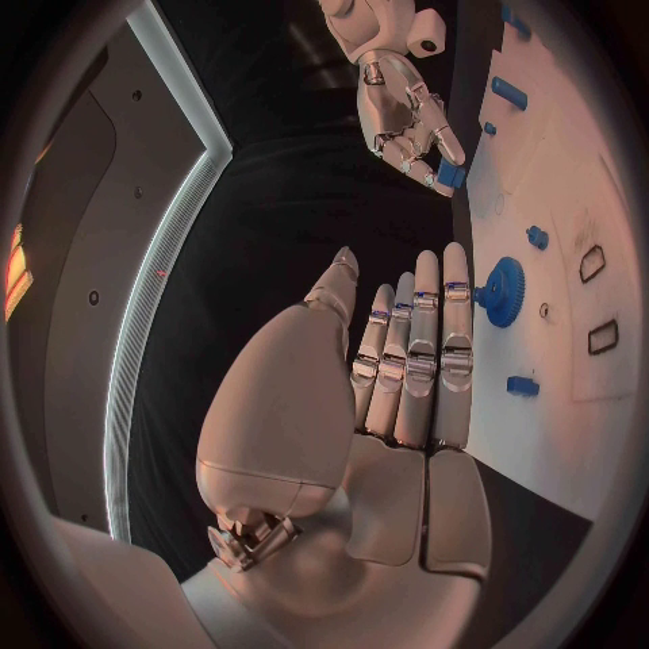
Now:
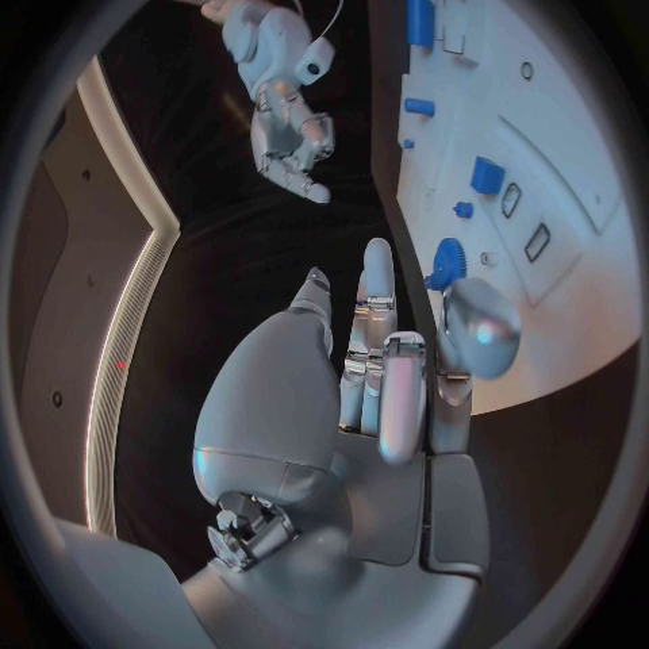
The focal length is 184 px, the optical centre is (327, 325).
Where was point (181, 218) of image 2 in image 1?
[235, 143]
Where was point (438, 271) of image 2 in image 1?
[491, 289]
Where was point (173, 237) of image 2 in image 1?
[225, 159]
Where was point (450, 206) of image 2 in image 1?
[524, 224]
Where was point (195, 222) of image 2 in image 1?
[248, 148]
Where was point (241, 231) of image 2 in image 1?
[295, 166]
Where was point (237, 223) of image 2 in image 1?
[292, 157]
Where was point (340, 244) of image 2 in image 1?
[395, 206]
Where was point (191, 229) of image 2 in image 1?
[244, 154]
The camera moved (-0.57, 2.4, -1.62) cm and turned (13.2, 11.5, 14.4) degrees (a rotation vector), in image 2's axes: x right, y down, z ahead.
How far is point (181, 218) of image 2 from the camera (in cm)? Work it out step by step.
Match in image 1: (235, 143)
Lens distortion: too large to triangulate
Depth by eye ≈ 135.3 cm
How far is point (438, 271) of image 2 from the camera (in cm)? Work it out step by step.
Match in image 1: (491, 289)
Lens distortion: too large to triangulate
Depth by eye ≈ 20.9 cm
